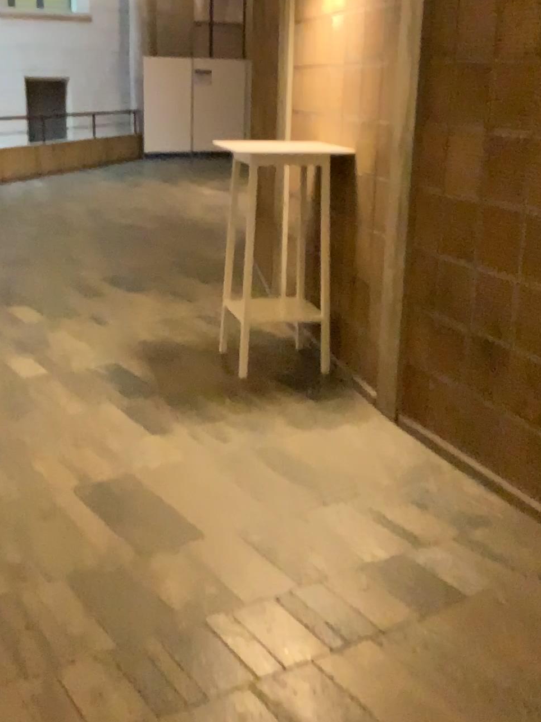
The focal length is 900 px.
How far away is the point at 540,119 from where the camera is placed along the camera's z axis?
3.04m

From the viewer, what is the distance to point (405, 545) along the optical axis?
3.06 meters

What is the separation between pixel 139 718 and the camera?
2.19 metres

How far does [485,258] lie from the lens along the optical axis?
3.41m

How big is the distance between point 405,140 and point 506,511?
1.58 metres

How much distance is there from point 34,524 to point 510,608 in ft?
5.16

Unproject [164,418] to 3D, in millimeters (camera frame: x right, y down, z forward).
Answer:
(-480, 263, 4095)

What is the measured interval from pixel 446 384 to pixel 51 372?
206 centimetres

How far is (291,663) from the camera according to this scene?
243cm

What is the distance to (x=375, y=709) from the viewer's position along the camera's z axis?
7.43 ft

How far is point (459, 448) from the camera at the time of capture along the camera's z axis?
3.69m

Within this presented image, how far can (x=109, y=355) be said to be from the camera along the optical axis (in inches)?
194

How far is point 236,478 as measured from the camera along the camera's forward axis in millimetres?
3528

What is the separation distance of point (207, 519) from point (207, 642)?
2.36 ft

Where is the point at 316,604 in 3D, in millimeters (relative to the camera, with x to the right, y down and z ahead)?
(135, 719, 2701)

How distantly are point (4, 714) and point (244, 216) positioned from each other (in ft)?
9.72

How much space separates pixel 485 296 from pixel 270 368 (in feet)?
5.25

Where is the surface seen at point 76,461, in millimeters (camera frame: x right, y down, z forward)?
(-782, 403, 3621)
